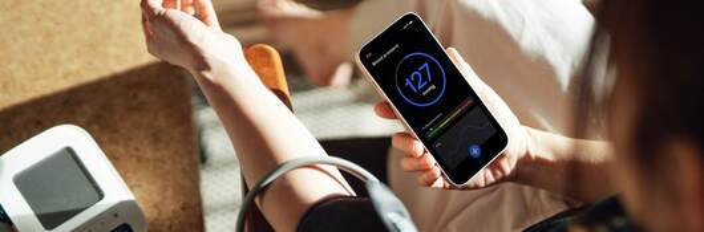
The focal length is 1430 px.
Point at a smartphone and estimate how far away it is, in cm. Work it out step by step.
Pixel: (432, 98)
Endpoints: (383, 31), (484, 167)
Apparent size = sqrt((484 - 383)^2 + (167 - 31)^2) = 169 px
Physical size ≈ 14.3 cm
Depth = focal length * physical size / apparent size = 1430 * 14.3 / 169 = 121.0 cm
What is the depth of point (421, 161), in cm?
119.4
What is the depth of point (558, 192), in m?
1.206
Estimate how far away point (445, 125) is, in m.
1.202
